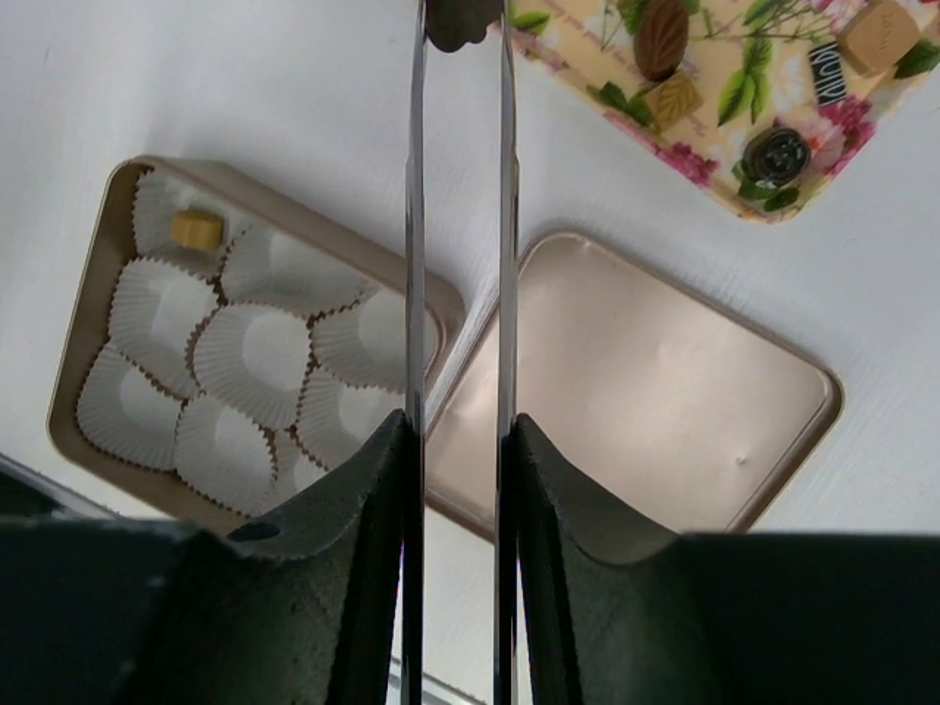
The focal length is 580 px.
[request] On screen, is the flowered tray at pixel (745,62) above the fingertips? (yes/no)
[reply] Yes.
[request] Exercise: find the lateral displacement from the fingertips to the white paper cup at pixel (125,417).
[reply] Close to 8.6 inches left.
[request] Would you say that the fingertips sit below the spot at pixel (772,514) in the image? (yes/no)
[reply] No.
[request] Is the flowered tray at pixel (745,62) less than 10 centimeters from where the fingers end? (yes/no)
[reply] no
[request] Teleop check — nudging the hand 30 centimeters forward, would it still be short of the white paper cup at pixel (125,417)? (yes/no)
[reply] no
